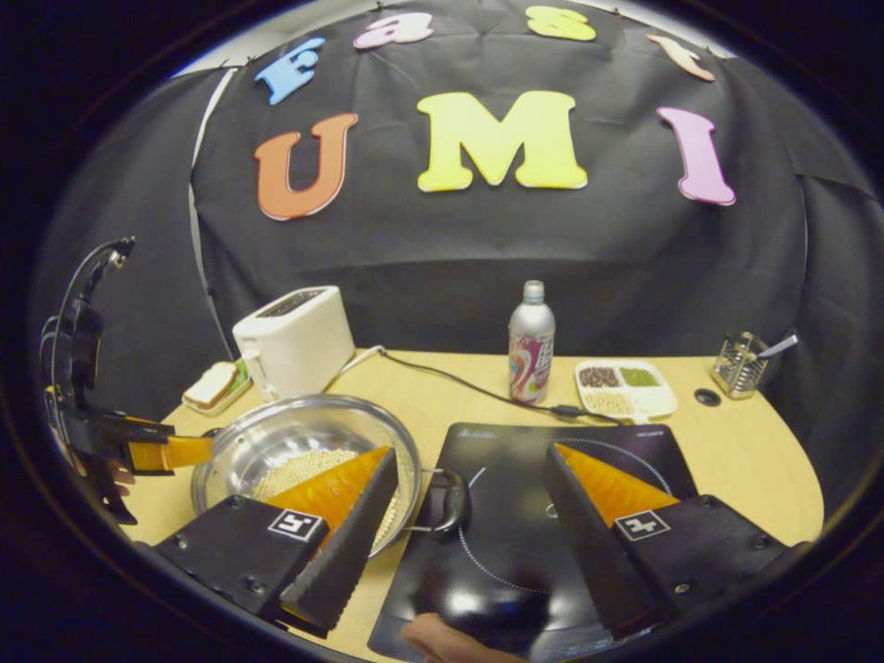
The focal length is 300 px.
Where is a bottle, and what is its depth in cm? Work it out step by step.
Location: (531, 343)
Endpoints: (508, 343), (553, 343)
Size in the image = 553 − 508 = 45 px
Actual size ≈ 6.4 cm
Distance from the camera = focal length × actual size / size in the image = 300 × 6.4 / 45 = 42.7 cm
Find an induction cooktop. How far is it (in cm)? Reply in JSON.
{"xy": [521, 516], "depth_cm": 21.6}
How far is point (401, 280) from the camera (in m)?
0.678
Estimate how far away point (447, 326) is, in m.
0.718
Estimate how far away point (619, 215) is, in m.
0.538
